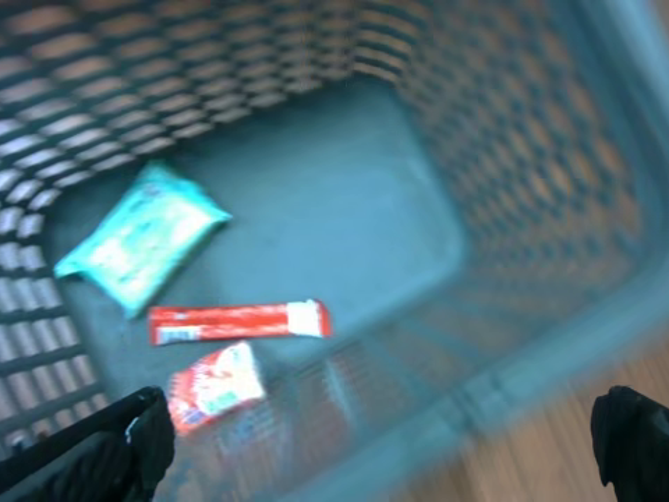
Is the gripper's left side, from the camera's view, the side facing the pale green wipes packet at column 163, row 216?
yes
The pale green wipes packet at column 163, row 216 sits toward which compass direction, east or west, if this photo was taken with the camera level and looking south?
east
